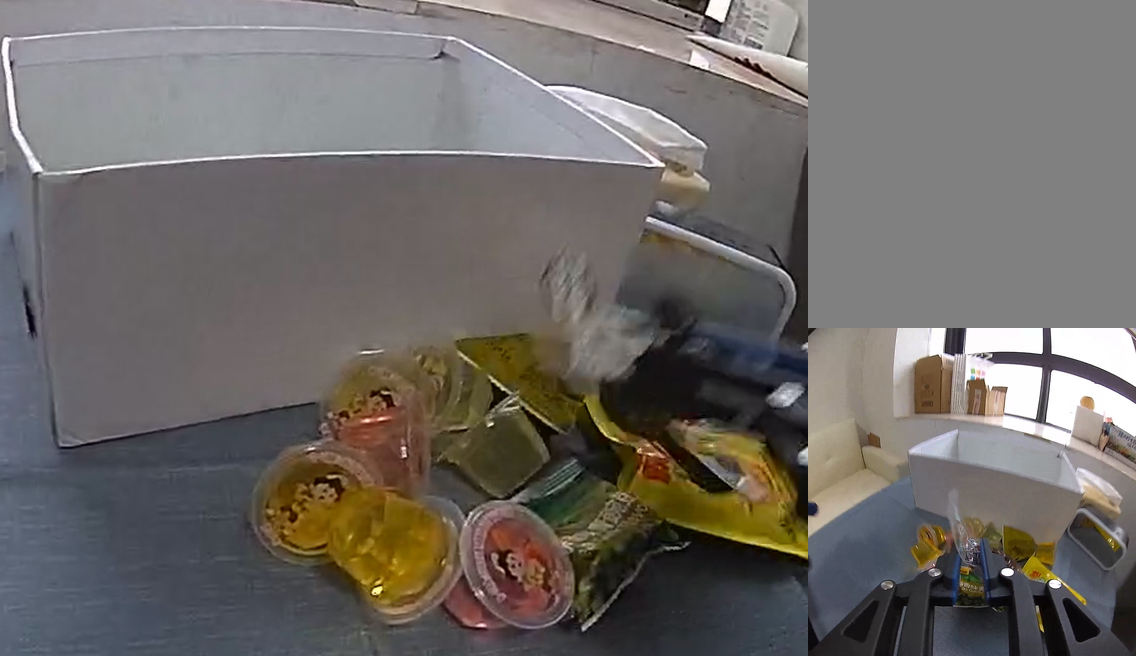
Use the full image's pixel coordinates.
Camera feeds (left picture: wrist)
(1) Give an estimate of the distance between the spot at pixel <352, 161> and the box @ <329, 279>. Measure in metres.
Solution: 0.051
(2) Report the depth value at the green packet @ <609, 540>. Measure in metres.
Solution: 0.278
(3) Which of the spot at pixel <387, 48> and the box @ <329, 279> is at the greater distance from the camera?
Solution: spot at pixel <387, 48>
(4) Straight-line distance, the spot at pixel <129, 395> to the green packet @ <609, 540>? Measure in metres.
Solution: 0.196
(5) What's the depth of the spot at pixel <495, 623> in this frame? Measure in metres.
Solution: 0.255
